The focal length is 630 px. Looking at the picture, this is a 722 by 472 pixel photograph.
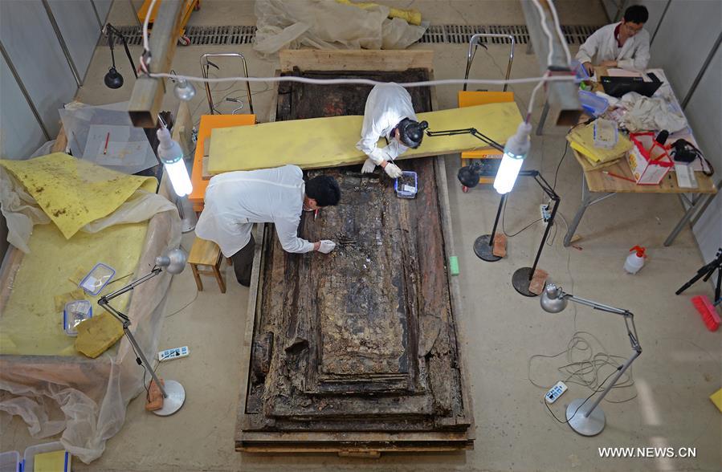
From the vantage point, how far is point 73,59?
243 inches

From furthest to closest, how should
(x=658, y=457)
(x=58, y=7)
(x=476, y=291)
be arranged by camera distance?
(x=58, y=7)
(x=476, y=291)
(x=658, y=457)

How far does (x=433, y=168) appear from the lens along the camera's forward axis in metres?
5.22

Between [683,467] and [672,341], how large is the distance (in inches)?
36.7

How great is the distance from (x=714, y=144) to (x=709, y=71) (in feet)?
2.05

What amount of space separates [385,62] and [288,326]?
289 centimetres

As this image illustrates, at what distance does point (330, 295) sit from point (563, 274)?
1.96 metres

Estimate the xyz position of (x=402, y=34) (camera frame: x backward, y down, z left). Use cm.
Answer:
(-652, -208, -43)

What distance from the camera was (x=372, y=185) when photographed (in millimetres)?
5074

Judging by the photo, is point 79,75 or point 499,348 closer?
point 499,348

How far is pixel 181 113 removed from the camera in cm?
552

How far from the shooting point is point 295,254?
4.62 metres

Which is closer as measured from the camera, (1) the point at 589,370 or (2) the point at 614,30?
(1) the point at 589,370

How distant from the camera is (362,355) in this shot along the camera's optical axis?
4.04 m

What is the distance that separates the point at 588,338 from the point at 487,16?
3.98 metres

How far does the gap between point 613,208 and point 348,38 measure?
3.04 meters

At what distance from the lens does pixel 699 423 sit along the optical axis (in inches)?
171

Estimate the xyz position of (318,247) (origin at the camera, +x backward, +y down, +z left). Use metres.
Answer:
(-4.51, 0.08, 0.30)

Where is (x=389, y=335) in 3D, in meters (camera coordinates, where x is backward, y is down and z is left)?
(-4.14, 0.65, -0.18)

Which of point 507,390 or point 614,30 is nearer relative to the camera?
point 507,390

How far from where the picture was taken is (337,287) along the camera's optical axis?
4.39 metres

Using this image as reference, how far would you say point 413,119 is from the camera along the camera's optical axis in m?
5.17

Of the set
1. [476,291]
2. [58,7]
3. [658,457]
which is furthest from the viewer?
[58,7]
